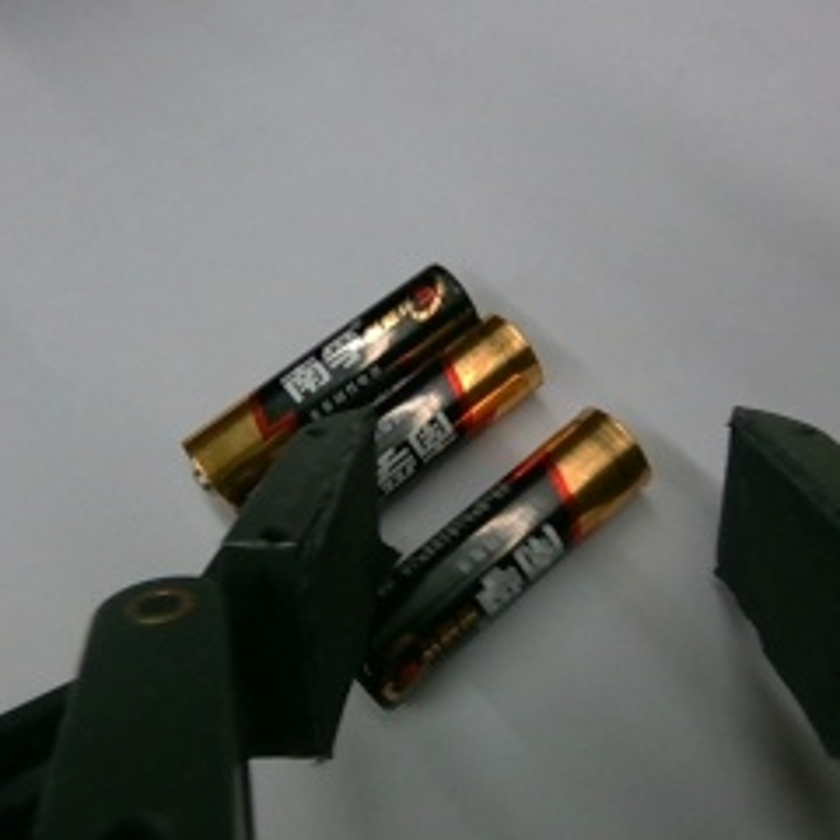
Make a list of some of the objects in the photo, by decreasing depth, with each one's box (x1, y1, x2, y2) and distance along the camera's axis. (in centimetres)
- black and gold battery: [182, 266, 480, 504], 11.7 cm
- black and gold battery: [374, 315, 542, 497], 11.4 cm
- black and gold battery: [360, 410, 651, 707], 10.8 cm

